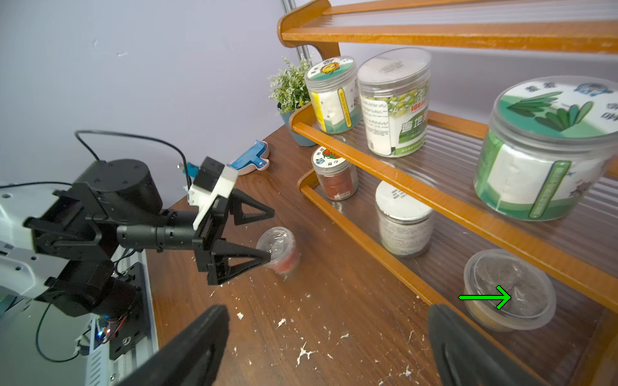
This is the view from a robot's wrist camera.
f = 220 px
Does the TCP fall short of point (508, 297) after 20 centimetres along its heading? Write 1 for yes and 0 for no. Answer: 0
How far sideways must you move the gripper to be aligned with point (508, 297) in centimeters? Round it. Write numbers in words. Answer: right by twenty centimetres
